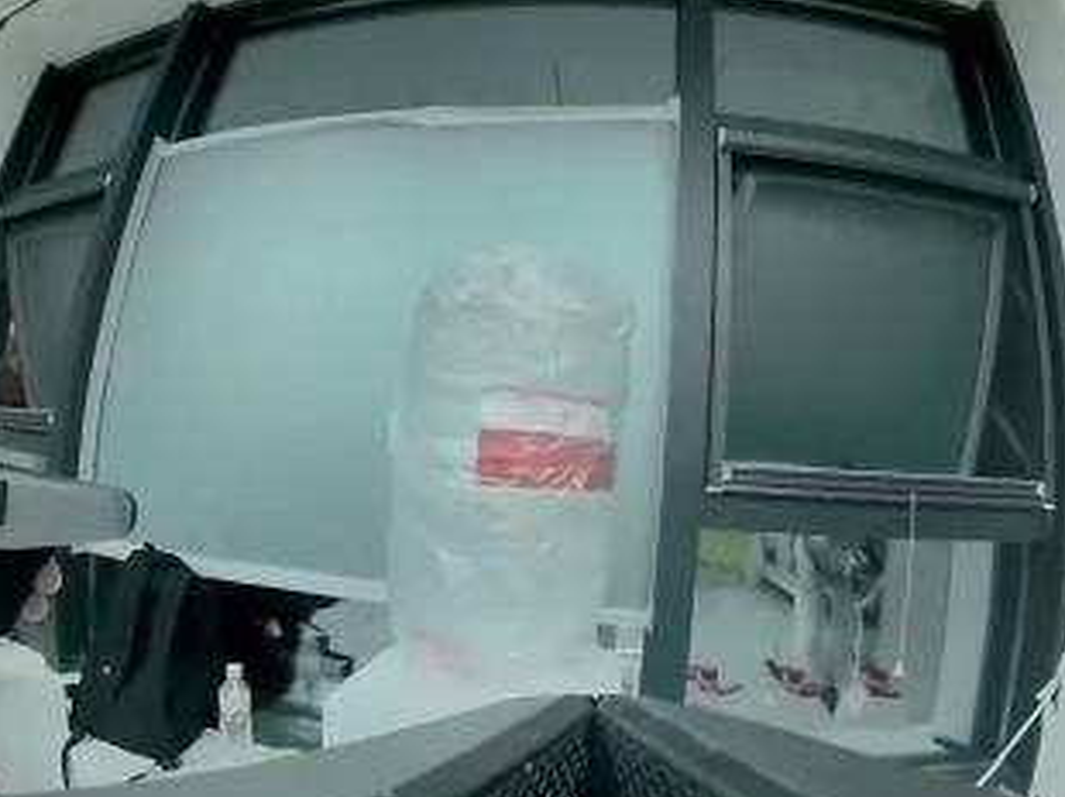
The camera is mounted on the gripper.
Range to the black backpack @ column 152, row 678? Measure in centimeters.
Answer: 91.2
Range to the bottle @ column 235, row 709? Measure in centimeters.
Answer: 97.0
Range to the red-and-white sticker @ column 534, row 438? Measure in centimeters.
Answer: 51.1
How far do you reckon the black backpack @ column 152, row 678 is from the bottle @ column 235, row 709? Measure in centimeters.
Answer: 20.6
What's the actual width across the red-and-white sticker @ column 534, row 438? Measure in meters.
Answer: 0.096
